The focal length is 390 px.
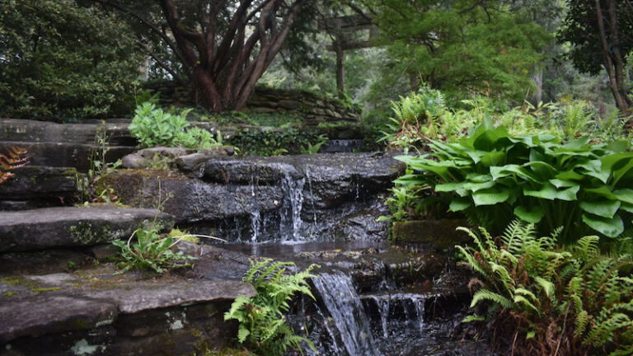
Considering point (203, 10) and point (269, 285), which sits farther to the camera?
point (203, 10)

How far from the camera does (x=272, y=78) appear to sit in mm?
27719

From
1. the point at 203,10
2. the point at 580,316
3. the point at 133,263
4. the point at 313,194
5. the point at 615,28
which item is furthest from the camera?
the point at 203,10

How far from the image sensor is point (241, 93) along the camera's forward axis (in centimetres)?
1201

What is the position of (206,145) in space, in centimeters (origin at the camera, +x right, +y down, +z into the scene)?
(-184, -54, 649)

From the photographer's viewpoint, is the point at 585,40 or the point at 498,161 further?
the point at 585,40

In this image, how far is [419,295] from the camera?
127 inches

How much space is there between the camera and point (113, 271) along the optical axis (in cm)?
268

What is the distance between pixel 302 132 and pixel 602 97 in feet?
65.2

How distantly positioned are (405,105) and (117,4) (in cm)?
919

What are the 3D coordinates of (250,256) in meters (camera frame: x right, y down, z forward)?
(-0.59, 0.70, 3.47)

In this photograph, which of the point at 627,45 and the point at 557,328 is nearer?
the point at 557,328

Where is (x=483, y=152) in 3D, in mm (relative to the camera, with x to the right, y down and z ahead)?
(1419, -214, 3307)

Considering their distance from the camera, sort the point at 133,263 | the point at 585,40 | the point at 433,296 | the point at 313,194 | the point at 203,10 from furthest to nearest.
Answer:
the point at 203,10 > the point at 585,40 > the point at 313,194 > the point at 433,296 > the point at 133,263

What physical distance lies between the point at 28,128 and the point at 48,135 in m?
0.24

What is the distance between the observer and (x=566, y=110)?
5.20 metres

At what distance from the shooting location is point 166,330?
211cm

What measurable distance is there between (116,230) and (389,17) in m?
7.90

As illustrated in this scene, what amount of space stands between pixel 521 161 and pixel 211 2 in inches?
414

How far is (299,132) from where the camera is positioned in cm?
1068

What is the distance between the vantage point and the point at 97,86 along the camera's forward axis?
7.29 metres

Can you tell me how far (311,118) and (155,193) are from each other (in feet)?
32.5

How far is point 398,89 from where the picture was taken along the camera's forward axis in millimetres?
11266
